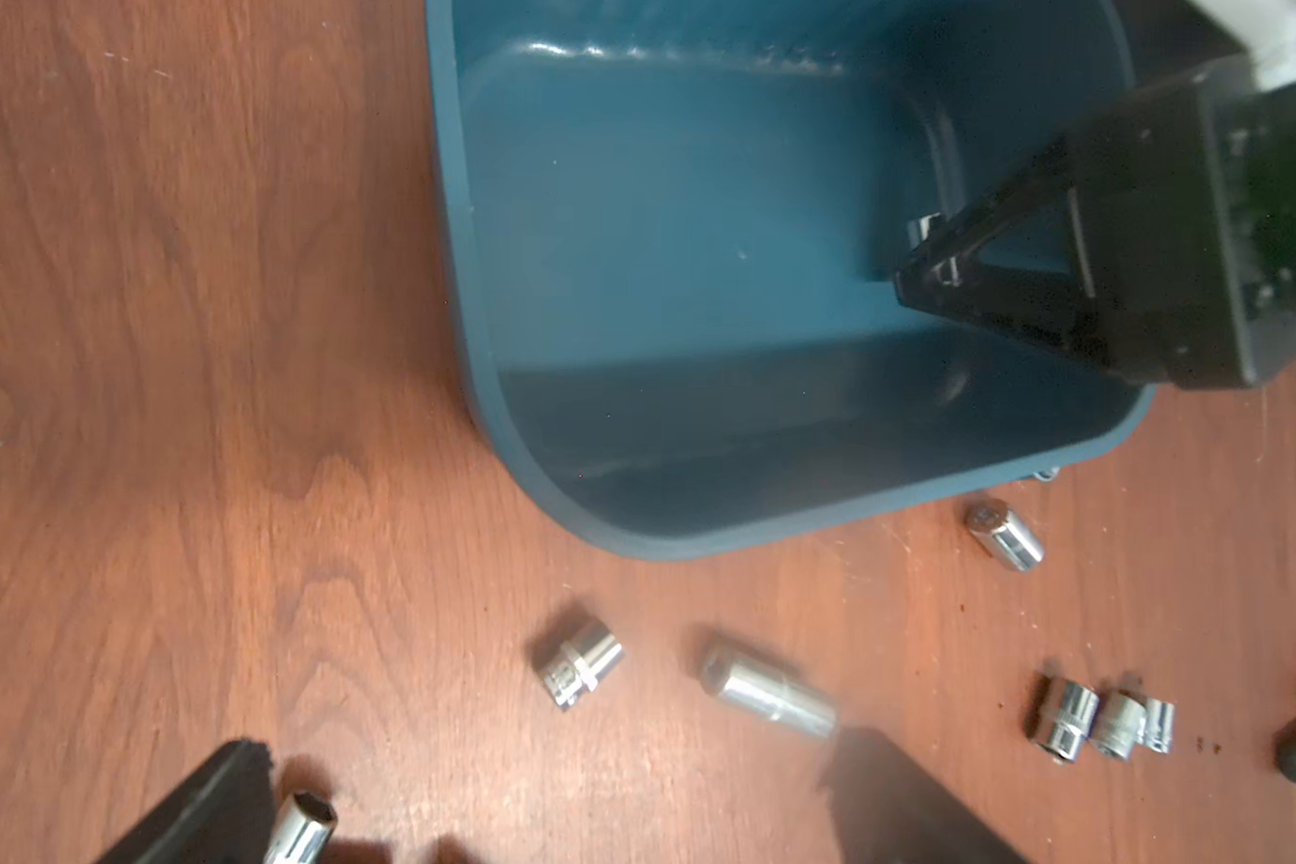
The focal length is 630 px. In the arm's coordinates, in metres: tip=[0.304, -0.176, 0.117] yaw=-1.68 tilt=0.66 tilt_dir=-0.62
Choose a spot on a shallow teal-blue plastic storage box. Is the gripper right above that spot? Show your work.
Shallow teal-blue plastic storage box: at (756, 56)
Going straight down, the gripper lands at: (439, 596)
Gap right in the image ≈ 0.114 m
Gap up in the image ≈ 0.181 m
Image right, in the arm's axes = (cos(yaw), sin(yaw)) = (cos(-1.68), sin(-1.68)) = (-0.109, -0.994)
Image up, in the arm's axes = (-sin(yaw), cos(yaw)) = (0.994, -0.109)
Move = gap right × image right + gap up × image up = 0.114 × (-0.109, -0.994) + 0.181 × (0.994, -0.109) = (0.167, -0.133) m
Target = tip + move = (0.304, -0.176) + (0.167, -0.133) = (0.471, -0.309) m
Distance to move = √(0.167² + (-0.133)²) = 0.213 m
Lined up (within 0.02 m)? 0.213 ≥ 0.02, so no
